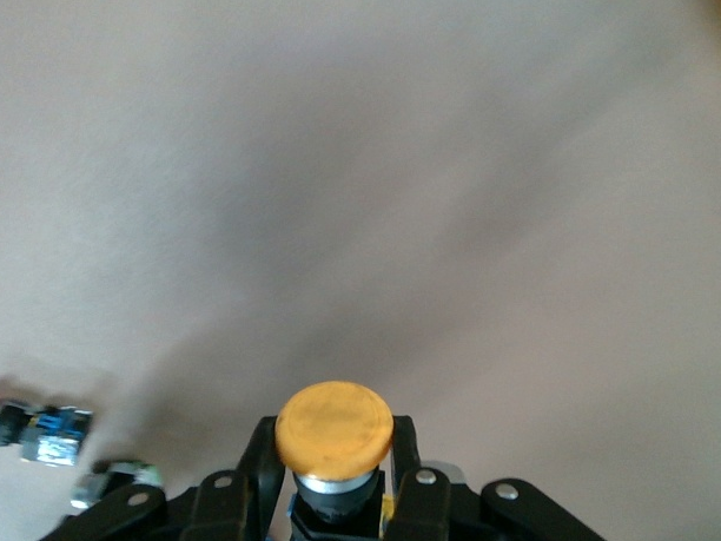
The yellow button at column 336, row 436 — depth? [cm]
14.2 cm
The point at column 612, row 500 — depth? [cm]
42.7 cm
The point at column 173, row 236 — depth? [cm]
27.3 cm
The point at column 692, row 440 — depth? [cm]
37.6 cm
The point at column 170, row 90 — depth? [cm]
22.7 cm
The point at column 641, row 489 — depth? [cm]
41.7 cm
